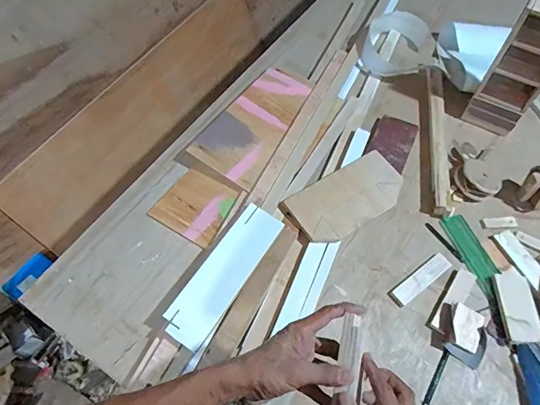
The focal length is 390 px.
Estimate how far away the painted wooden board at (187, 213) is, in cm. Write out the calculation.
Endpoints: (168, 190), (223, 223)
True size ≈ 13.4 cm
Size in pixels = √((223 − 168)² + (223 − 190)²) = 64 px
Distance = focal length × true size / size in pixels = 390 × 13.4 / 64 = 81.7 cm
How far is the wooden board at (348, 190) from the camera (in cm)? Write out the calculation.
Endpoints: (296, 227), (397, 172)
True size ≈ 23.4 cm
Size in pixels = √((397 − 296)² + (227 − 172)²) = 115 px
Distance = focal length × true size / size in pixels = 390 × 23.4 / 115 = 79.4 cm
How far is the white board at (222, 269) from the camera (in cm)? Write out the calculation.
Endpoints: (269, 214), (174, 340)
True size ≈ 28.5 cm
Size in pixels = √((269 − 174)² + (340 − 214)²) = 158 px
Distance = focal length × true size / size in pixels = 390 × 28.5 / 158 = 70.3 cm
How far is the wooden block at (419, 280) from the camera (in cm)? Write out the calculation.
Endpoints: (393, 301), (445, 258)
True size ≈ 12.7 cm
Size in pixels = √((445 − 393)² + (301 − 258)²) = 67 px
Distance = focal length × true size / size in pixels = 390 × 12.7 / 67 = 73.9 cm
